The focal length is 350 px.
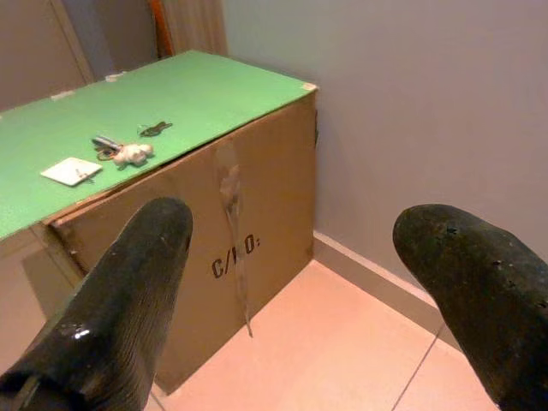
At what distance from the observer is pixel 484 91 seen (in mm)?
491

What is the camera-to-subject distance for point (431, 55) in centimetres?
51.8

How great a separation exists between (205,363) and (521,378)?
31.84 inches

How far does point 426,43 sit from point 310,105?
221mm

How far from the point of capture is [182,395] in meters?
0.735

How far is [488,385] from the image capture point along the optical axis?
0.240 feet

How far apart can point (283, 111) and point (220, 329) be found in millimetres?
481

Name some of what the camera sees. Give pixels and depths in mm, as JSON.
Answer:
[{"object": "cardboard box", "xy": [249, 223], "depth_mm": 672}]

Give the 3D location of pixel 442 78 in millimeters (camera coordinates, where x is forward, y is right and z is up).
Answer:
(523, 261, 183)

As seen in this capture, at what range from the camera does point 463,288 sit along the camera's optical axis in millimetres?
76

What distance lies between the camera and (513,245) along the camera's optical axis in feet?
0.232

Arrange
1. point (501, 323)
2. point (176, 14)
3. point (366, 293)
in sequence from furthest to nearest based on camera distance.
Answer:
1. point (176, 14)
2. point (366, 293)
3. point (501, 323)

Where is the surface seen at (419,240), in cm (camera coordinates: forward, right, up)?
(8.9, 3.8, -1.0)

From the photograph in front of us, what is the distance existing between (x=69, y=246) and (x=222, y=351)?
0.484 metres

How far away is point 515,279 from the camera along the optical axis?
0.064 metres

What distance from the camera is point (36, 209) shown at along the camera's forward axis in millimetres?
426

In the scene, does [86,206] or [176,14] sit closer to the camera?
[86,206]

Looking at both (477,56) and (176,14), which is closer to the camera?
(477,56)
